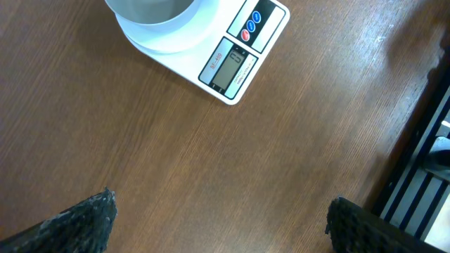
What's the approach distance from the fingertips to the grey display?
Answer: 9.5 in
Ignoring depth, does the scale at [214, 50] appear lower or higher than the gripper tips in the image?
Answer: higher
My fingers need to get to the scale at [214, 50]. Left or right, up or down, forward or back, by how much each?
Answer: 0.5 in left, then 1.2 in up, then 9.7 in forward
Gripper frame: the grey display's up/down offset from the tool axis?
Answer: 0.8 in up
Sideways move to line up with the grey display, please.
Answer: 0.5 in right
